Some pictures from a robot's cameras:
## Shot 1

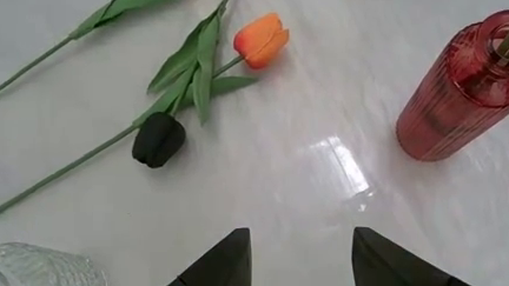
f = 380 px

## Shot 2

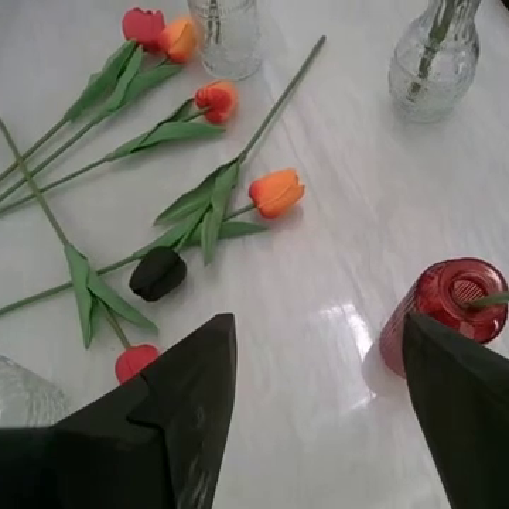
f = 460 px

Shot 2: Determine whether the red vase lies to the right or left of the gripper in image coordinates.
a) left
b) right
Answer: b) right
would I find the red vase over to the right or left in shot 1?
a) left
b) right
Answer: b) right
